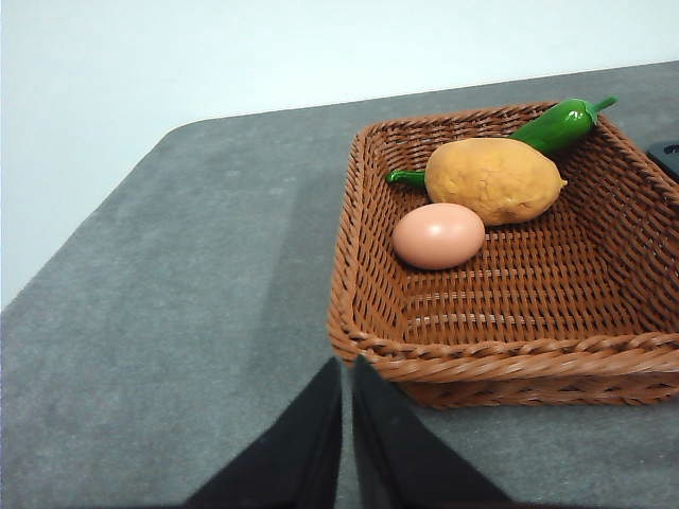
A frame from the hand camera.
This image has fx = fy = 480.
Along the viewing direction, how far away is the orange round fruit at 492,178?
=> 32 centimeters
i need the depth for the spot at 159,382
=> 29 centimeters
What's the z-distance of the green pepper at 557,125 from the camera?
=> 36 centimeters
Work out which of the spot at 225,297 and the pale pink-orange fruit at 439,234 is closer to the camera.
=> The pale pink-orange fruit at 439,234
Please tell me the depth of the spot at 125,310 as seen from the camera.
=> 35 centimeters
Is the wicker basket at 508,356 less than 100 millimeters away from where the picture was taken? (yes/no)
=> No
